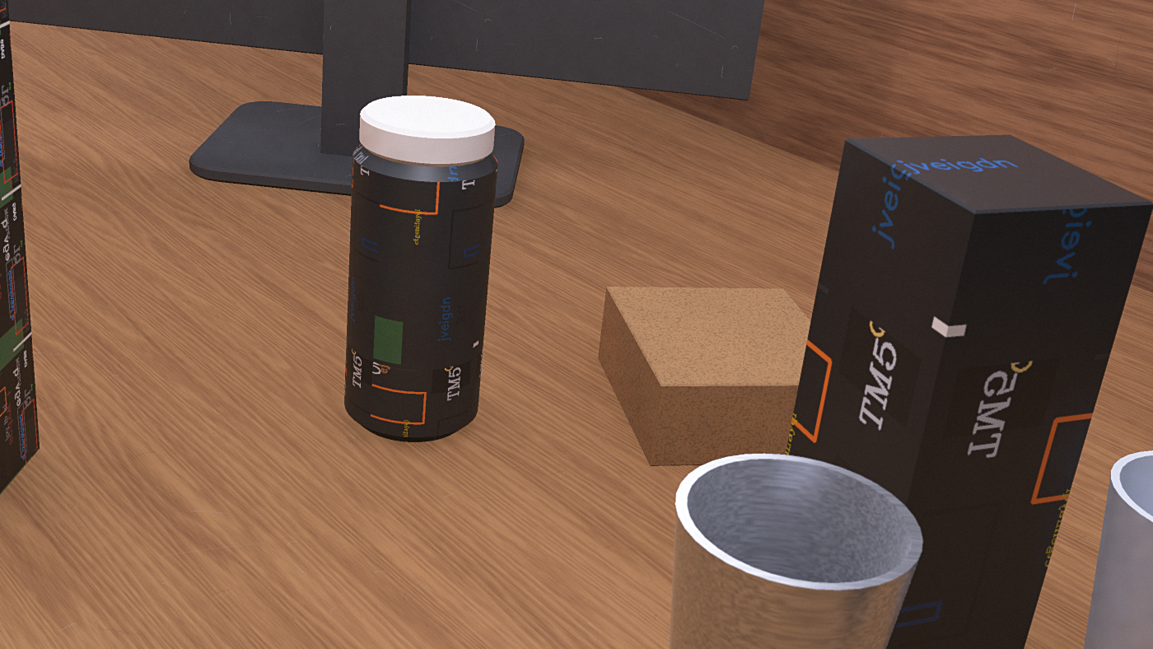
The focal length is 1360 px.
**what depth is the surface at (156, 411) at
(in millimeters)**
623 mm

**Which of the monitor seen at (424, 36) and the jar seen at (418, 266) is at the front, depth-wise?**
the jar

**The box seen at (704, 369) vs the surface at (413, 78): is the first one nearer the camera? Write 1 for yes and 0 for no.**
1

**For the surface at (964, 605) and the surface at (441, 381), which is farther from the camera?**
the surface at (441, 381)

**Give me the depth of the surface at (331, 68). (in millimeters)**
927 mm

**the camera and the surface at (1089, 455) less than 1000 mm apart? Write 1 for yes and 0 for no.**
1

